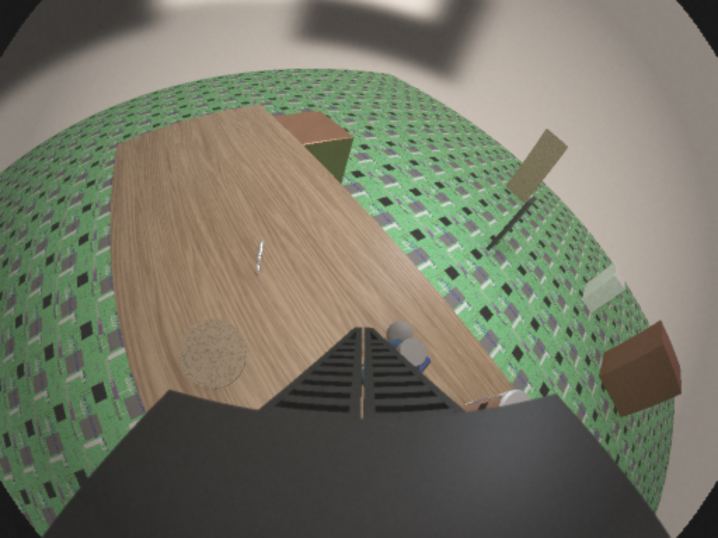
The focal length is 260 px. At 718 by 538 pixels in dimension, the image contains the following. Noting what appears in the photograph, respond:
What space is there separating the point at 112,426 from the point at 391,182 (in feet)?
7.826

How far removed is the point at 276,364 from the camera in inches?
12.59

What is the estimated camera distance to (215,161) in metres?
0.512

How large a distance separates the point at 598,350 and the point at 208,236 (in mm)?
2894

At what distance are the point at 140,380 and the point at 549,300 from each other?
7.909 feet

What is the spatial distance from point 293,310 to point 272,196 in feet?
0.822

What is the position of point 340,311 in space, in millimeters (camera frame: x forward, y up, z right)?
(389, -65, -29)

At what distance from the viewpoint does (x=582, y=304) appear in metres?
1.878

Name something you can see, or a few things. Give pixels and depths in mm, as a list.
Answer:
- ball (398, 331): 353 mm

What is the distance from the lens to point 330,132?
1363 mm

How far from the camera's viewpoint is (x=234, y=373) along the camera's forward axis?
29.3 centimetres

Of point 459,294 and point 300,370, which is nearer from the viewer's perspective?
point 300,370

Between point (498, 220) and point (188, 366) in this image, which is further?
point (498, 220)

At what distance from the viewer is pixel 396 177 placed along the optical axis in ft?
6.760

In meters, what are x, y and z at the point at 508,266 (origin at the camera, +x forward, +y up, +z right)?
(1.811, 0.017, 1.178)

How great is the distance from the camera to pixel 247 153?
0.554 m

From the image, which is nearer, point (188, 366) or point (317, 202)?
point (188, 366)

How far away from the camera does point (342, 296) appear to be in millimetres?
405
